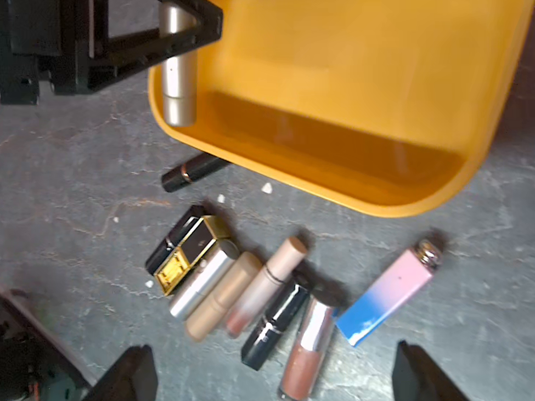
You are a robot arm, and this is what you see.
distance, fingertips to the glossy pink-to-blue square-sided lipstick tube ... 16 cm
